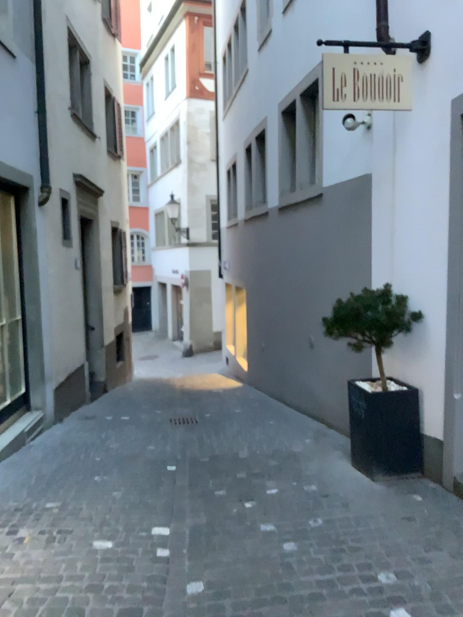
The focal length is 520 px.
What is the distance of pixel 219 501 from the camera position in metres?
3.75

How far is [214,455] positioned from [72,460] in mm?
1321

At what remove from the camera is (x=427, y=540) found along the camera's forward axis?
295 centimetres

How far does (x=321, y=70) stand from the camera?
12.6ft

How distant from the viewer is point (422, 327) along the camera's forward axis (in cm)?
404

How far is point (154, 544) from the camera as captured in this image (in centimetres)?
305

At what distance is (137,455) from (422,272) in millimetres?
3077

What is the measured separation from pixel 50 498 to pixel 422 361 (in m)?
2.99

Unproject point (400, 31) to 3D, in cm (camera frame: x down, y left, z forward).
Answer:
(-218, -137, 417)

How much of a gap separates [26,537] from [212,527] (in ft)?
3.68

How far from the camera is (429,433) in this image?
399 cm

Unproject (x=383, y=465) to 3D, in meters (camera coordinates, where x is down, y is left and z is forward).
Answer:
(1.29, -1.20, 4.07)

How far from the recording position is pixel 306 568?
2689mm

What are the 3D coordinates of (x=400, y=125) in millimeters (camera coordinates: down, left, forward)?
(-1459, -1404, 4277)

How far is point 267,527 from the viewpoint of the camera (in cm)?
323

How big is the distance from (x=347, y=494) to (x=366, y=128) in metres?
2.76

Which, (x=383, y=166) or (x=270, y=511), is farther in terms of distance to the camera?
(x=383, y=166)

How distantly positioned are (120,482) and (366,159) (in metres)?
3.37

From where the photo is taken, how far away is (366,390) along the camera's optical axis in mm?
4262
